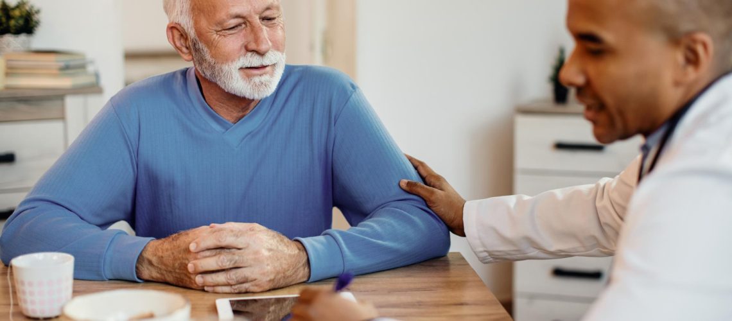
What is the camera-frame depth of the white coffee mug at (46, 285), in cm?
113.8
